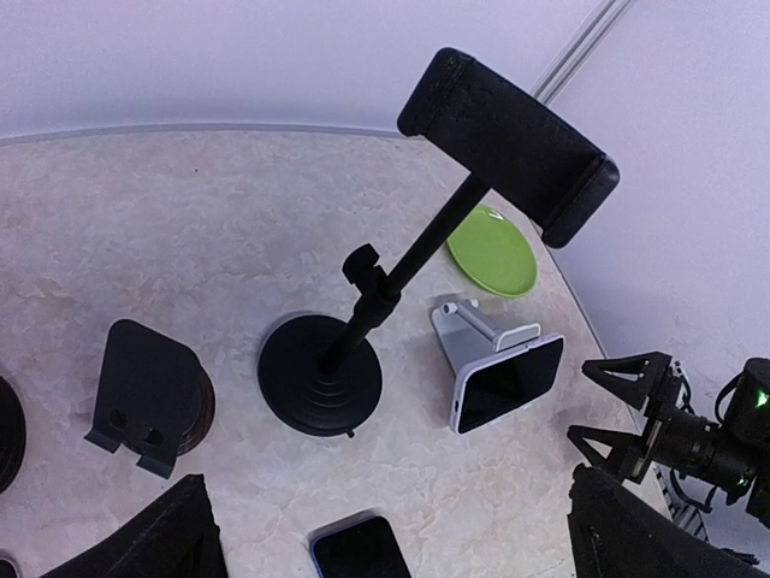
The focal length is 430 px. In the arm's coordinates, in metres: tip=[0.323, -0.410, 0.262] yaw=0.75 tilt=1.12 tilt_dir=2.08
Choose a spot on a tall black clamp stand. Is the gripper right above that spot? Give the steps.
Tall black clamp stand: pixel (319, 373)
Where the gripper would land: (249, 527)
Error right in the image ≈ 0.044 m
Error up in the image ≈ 0.132 m
Image right, in the arm's axes = (cos(yaw), sin(yaw)) = (cos(0.75), sin(0.75)) = (0.732, 0.682)
Image up, in the arm's axes = (-sin(yaw), cos(yaw)) = (-0.682, 0.732)
Move = error right × image right + error up × image up = 0.044 × (0.732, 0.682) + 0.132 × (-0.682, 0.732) = (-0.058, 0.127) m
Target = tip + move = (0.323, -0.410) + (-0.058, 0.127) = (0.265, -0.283) m
Distance to move = √((-0.058)² + 0.127²) = 0.140 m
Lined up (within 0.02 m)? 0.140 ≥ 0.02, so no
